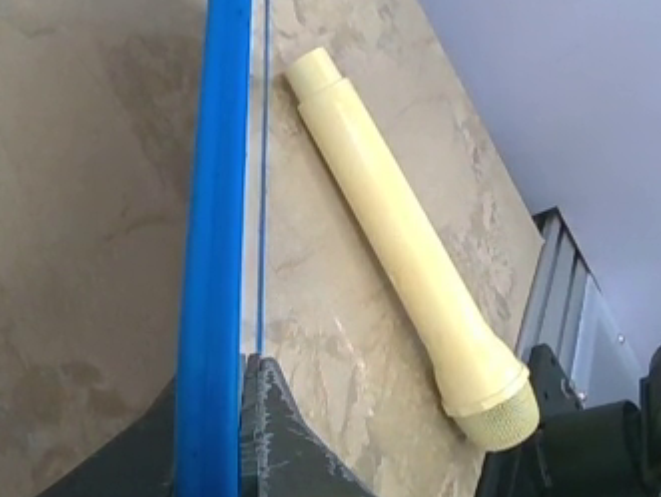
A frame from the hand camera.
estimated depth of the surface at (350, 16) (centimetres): 51
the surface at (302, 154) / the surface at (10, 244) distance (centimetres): 19
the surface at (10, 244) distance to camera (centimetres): 24
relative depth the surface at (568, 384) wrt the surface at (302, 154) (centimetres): 17
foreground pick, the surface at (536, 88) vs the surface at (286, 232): surface at (286, 232)
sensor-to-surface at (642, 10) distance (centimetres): 62
